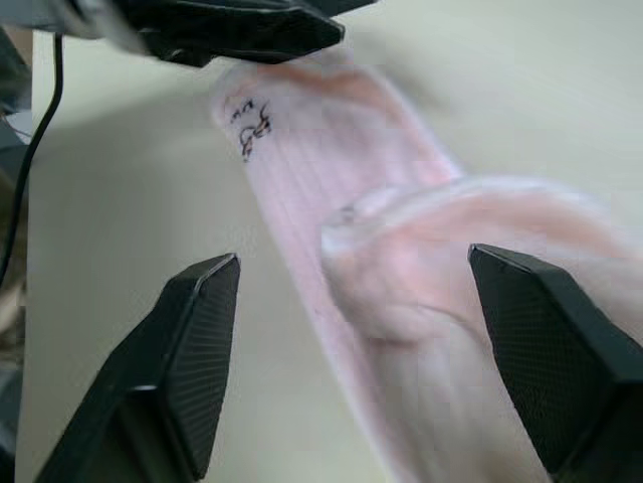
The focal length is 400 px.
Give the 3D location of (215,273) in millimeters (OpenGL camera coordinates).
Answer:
(-21, -7, -82)

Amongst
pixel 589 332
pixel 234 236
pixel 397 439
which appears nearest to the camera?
pixel 589 332

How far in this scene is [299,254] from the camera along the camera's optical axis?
193mm

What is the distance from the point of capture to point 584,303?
69 mm

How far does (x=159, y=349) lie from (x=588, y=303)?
7.2 cm

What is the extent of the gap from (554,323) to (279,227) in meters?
0.15

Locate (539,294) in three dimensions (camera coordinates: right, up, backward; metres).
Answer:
(0.041, -0.010, -0.072)

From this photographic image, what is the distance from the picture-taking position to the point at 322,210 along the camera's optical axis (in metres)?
0.21

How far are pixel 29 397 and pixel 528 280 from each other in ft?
0.68

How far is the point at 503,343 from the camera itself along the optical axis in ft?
0.28

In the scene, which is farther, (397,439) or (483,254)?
(397,439)

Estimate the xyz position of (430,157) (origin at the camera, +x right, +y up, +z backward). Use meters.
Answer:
(0.063, 0.047, -0.221)

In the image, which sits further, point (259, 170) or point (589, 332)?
point (259, 170)

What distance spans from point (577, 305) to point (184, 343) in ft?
0.22

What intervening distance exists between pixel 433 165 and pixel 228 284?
15.9 centimetres

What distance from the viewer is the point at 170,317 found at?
0.219ft

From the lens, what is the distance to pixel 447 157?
21.9 centimetres

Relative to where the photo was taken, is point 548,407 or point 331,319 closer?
point 548,407

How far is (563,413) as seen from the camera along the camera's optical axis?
66mm

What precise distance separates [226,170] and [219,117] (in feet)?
0.17

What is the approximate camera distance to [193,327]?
0.07 metres

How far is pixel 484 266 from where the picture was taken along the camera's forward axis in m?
0.10

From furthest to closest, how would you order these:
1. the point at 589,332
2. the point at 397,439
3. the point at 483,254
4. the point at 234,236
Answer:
the point at 234,236
the point at 397,439
the point at 483,254
the point at 589,332
